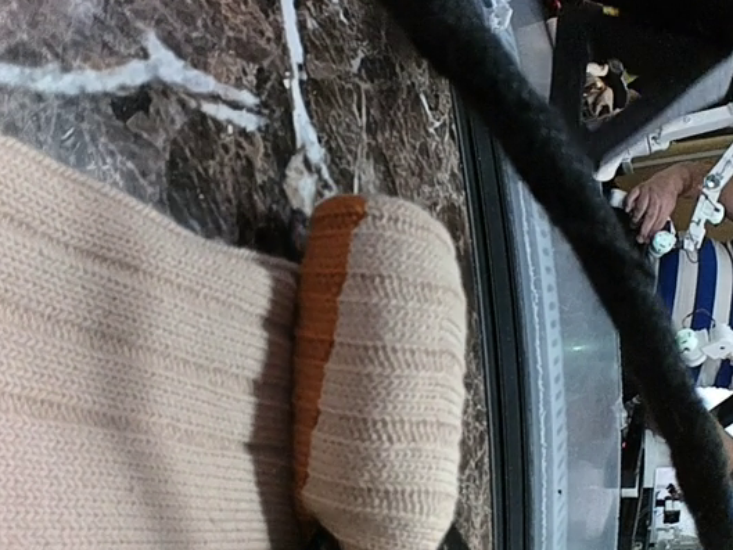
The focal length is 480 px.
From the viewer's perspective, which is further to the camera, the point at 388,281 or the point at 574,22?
the point at 574,22

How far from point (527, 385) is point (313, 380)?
17.0cm

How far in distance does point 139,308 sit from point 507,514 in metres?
0.190

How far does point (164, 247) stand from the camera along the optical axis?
7.3 cm

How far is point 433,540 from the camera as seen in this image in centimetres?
7.2

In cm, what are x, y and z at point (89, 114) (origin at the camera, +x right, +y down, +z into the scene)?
(-4.5, -2.6, 6.5)

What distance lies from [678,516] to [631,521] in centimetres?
264.2

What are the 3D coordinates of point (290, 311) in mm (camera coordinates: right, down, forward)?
(-15, 7, 95)

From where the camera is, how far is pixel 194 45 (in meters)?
0.084

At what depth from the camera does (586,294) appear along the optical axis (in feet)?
1.262

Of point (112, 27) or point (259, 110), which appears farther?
point (259, 110)

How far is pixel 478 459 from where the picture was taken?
0.559 feet

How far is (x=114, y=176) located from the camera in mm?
69

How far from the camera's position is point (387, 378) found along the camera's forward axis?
0.256ft

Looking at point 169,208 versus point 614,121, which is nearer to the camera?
point 169,208

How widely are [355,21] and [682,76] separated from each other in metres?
0.106

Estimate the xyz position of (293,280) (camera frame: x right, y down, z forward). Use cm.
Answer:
(-1.5, 0.1, 9.6)

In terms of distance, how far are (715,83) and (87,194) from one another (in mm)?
175

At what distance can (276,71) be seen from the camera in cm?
10.4

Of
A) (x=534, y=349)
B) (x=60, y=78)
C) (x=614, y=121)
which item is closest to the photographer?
(x=60, y=78)

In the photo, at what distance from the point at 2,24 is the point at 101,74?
0.020 meters

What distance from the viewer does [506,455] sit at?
0.195m

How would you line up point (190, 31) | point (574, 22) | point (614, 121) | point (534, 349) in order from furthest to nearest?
point (534, 349)
point (574, 22)
point (614, 121)
point (190, 31)
